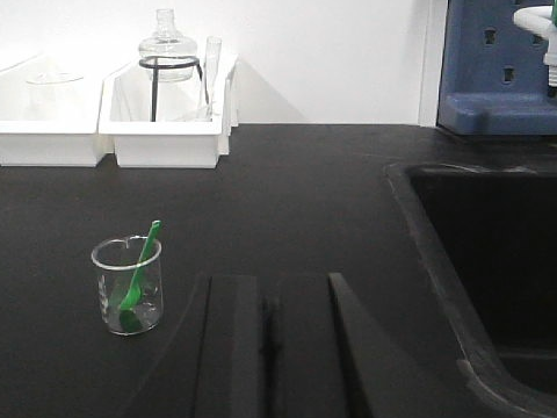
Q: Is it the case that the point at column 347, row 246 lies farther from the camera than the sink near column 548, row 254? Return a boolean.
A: false
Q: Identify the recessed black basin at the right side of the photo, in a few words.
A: a sink
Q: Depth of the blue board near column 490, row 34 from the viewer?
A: 82.3 centimeters
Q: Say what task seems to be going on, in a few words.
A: handling labware on a lab bench
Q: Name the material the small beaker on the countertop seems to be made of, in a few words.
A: clear glass
